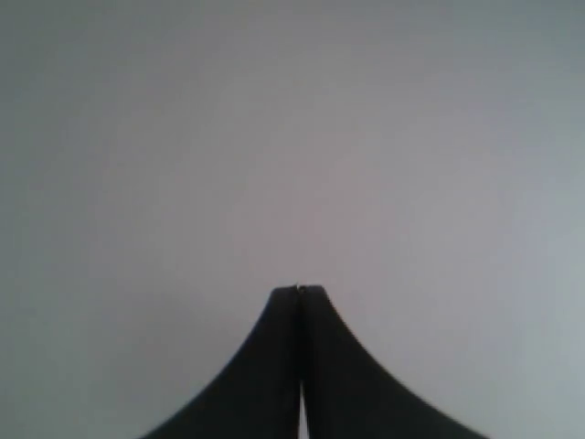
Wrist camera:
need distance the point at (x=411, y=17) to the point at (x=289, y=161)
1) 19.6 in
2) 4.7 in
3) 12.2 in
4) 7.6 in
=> 4
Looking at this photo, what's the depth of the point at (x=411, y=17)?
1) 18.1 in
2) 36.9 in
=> 1
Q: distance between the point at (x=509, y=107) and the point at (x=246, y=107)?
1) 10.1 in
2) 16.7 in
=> 1
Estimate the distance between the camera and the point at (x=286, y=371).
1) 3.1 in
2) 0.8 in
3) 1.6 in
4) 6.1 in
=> 1
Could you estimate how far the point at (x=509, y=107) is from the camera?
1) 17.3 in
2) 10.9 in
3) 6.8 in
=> 1
